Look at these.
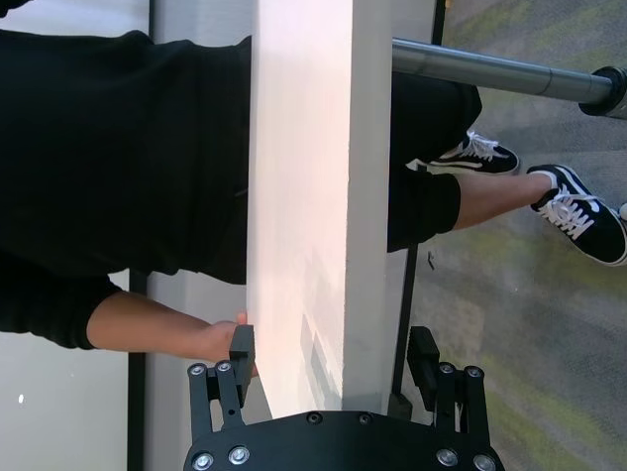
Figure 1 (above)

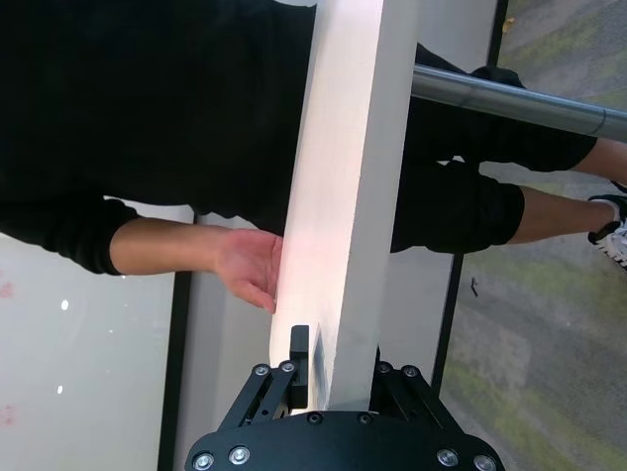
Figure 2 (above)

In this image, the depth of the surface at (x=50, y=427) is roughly fifty-one inches.
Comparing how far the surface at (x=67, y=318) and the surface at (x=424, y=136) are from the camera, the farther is the surface at (x=67, y=318).
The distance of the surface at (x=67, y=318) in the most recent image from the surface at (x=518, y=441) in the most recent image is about fifty-seven inches.
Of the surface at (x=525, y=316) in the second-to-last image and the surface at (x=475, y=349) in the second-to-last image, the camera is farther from the surface at (x=475, y=349) in the second-to-last image.
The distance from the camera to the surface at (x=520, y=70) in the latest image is fifty-one inches.
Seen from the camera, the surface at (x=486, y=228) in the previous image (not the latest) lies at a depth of forty-seven inches.
